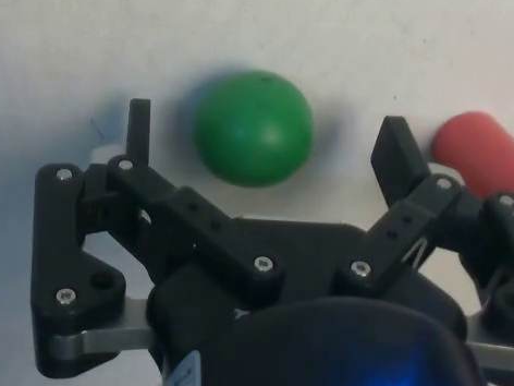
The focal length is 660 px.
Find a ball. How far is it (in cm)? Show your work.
Pixel: (254, 127)
Edge pixels: (193, 128), (313, 128)
Apparent size = 313 − 193 = 120 px
True size ≈ 4.3 cm
Depth = focal length × true size / apparent size = 660 × 4.3 / 120 = 23.6 cm
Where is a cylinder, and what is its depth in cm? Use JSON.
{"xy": [482, 152], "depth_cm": 25.9}
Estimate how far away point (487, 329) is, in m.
0.146
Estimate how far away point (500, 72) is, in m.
0.267
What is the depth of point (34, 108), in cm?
25.4
